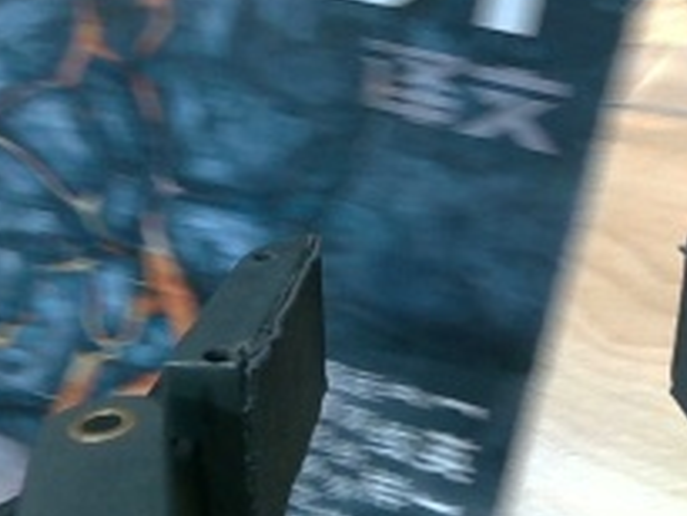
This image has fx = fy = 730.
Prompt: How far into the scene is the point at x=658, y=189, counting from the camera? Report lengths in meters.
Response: Roughly 0.232 meters from the viewpoint.

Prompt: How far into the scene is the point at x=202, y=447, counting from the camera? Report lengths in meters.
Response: Roughly 0.073 meters from the viewpoint.

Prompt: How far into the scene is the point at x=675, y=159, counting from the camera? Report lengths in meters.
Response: Roughly 0.237 meters from the viewpoint.

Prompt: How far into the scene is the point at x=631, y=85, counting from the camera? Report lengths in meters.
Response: Roughly 0.276 meters from the viewpoint.

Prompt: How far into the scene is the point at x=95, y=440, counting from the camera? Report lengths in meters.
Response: Roughly 0.072 meters from the viewpoint.

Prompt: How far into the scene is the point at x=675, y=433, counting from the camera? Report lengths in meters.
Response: Roughly 0.174 meters from the viewpoint.

